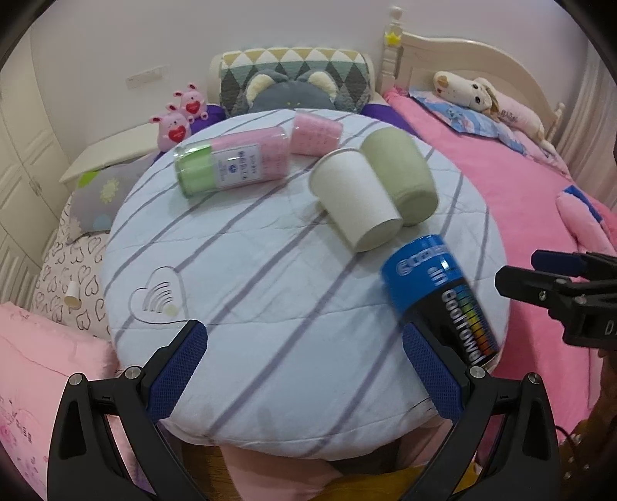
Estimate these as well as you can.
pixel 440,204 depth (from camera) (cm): 27.4
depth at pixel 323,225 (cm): 25.0
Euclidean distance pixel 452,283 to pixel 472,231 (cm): 16.2
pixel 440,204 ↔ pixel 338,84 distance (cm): 87.3
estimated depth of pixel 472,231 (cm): 24.8
